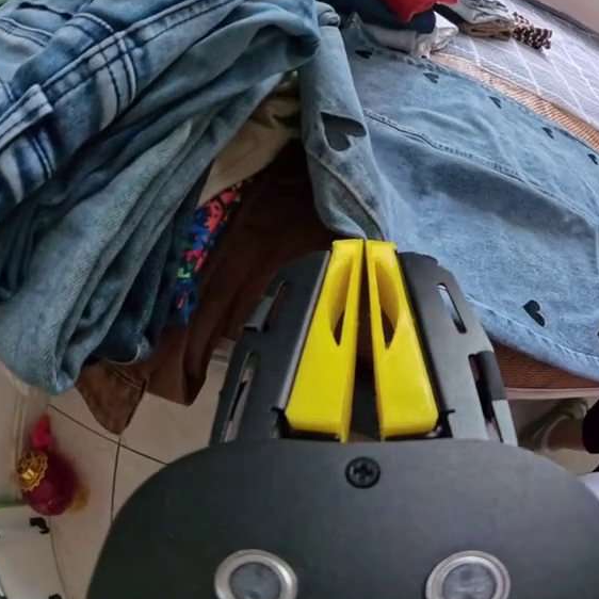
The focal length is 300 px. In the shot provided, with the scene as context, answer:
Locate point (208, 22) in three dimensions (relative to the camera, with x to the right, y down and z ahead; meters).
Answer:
(-0.104, -0.248, 0.202)

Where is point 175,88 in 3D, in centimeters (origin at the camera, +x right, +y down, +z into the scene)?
(-12.5, -18.1, 22.3)

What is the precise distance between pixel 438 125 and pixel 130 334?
2.715 ft

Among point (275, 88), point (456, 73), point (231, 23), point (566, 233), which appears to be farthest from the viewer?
point (456, 73)

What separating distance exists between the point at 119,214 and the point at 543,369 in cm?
76.1

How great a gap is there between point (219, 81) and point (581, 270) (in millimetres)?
844

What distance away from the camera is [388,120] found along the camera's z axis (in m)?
0.658

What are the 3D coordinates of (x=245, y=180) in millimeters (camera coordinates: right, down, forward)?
(-88, -177, 439)

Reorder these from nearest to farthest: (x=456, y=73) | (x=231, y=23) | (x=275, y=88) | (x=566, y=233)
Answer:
(x=231, y=23) → (x=275, y=88) → (x=566, y=233) → (x=456, y=73)

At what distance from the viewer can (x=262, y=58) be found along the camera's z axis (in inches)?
10.88

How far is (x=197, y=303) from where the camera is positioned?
45.4 cm

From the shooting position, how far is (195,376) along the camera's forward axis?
48.7cm

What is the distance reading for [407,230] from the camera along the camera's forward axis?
551 millimetres

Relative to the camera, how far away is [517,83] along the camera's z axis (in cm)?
83.1

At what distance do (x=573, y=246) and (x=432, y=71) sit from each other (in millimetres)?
752

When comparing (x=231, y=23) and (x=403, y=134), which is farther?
(x=403, y=134)

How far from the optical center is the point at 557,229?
1.793ft

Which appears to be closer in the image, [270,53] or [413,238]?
[270,53]

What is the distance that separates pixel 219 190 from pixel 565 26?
4.359 metres

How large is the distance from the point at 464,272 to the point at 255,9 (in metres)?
0.548

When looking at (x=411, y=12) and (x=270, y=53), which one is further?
(x=411, y=12)

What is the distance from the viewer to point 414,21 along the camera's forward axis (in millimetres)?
689

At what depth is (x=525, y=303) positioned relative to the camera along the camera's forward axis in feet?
1.652
